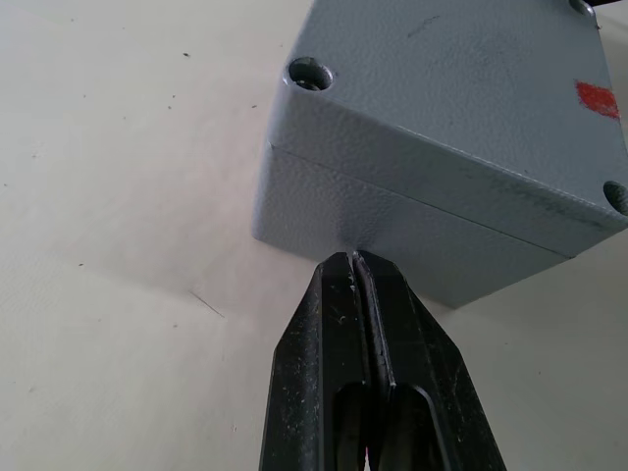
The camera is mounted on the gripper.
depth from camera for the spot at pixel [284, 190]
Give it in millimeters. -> The spot at pixel [284, 190] sits about 81 millimeters away.
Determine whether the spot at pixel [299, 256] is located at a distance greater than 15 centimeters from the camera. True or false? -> false
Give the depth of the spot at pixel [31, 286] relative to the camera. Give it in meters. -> 0.094 meters, roughly.
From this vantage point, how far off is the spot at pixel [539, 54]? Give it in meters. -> Somewhere near 0.085 meters.
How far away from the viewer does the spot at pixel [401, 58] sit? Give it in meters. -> That's 0.071 meters.
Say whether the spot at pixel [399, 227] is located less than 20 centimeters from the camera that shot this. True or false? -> true
